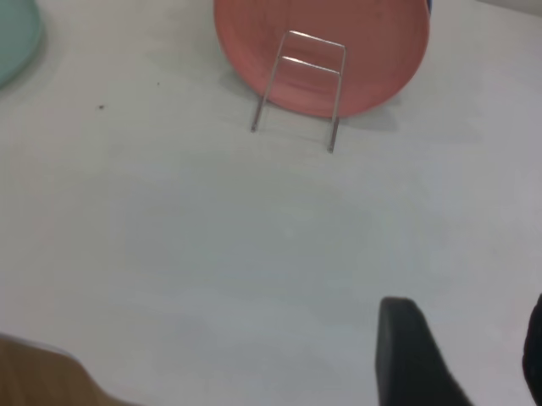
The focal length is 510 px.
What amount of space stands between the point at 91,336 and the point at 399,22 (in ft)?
1.30

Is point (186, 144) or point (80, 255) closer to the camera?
point (80, 255)

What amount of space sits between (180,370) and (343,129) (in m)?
0.30

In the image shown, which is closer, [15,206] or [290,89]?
[15,206]

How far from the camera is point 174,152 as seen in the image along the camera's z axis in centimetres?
51.5

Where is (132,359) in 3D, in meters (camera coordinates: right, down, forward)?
(-0.106, 0.121, 0.410)

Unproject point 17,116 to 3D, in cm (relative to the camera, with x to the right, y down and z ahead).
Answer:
(-24.7, -9.0, 51.6)

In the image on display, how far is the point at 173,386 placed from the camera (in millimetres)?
403

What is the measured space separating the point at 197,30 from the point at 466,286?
0.41m

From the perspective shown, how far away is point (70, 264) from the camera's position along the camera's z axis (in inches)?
17.52

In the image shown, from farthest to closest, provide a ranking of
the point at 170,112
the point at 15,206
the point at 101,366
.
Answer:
1. the point at 170,112
2. the point at 15,206
3. the point at 101,366

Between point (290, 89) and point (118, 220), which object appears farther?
point (290, 89)

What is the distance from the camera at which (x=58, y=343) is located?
41.0cm

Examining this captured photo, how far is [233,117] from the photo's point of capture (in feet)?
1.79

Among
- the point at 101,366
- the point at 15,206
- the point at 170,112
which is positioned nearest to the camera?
the point at 101,366

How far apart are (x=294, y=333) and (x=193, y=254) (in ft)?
0.37

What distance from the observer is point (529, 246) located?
19.78 inches

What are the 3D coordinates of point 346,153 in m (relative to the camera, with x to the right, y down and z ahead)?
(0.084, -0.056, 0.537)

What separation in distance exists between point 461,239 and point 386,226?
0.07 meters

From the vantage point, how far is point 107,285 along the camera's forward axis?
43.9 centimetres

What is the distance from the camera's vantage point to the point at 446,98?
59.2cm

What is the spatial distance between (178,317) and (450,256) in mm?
257

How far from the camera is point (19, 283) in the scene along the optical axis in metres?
0.43
